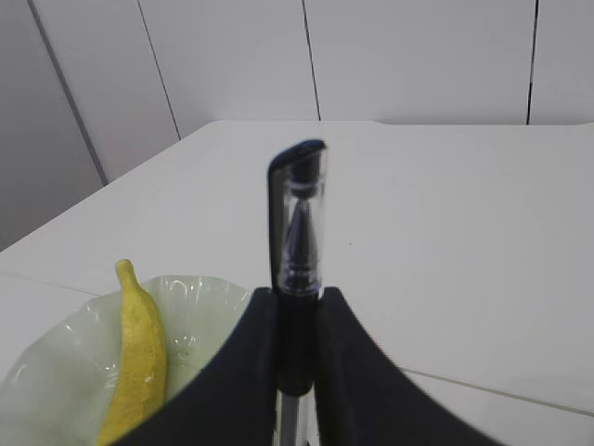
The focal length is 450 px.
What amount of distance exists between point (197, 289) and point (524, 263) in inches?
13.25

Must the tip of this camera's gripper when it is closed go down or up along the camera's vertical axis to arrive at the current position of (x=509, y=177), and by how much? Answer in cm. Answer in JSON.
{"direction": "up", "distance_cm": 6.3}

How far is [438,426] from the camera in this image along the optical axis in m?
0.06

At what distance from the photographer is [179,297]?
1.481 ft

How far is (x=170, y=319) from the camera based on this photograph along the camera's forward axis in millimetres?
446

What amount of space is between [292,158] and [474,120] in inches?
31.54

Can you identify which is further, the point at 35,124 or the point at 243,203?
the point at 35,124

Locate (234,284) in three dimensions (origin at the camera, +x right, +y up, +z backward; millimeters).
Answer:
(-61, -75, -432)

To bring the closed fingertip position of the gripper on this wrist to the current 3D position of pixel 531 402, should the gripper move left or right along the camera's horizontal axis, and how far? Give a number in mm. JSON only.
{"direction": "right", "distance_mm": 172}

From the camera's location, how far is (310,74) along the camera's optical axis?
35.88 inches

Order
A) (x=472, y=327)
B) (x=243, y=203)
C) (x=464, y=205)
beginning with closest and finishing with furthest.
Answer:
(x=472, y=327)
(x=464, y=205)
(x=243, y=203)

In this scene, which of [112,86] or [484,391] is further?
[112,86]

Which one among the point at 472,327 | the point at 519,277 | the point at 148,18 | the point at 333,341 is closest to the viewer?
the point at 333,341

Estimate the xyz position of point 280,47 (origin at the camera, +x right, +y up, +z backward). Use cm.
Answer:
(-3.6, 31.2, -90.6)

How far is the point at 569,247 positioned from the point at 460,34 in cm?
42.3

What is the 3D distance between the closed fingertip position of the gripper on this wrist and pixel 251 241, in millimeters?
484

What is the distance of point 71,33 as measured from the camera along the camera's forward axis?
3.690 feet

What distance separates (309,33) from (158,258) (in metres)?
0.52

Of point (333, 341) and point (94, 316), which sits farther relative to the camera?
point (94, 316)

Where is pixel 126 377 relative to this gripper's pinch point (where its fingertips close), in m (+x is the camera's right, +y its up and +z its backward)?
(-0.140, -0.116, -0.256)

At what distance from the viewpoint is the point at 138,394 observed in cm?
35.6

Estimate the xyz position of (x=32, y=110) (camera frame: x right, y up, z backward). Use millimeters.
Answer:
(-688, 246, -1188)

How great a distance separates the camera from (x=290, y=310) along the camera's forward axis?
11.2 centimetres

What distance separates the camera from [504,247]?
0.51m

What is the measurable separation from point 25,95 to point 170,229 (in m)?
0.78

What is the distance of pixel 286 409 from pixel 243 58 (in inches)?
35.83

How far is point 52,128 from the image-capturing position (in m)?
1.24
